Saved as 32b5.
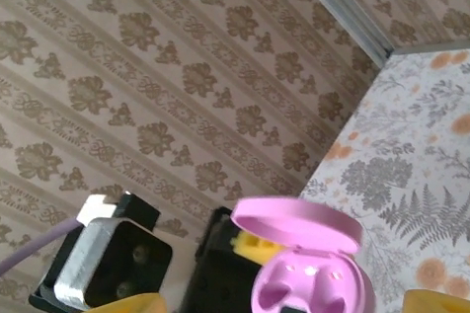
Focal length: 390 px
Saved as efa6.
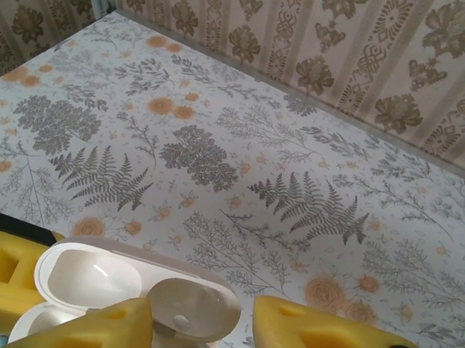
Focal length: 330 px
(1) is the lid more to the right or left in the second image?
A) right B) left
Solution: B
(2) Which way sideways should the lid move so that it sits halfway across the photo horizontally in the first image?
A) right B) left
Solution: B
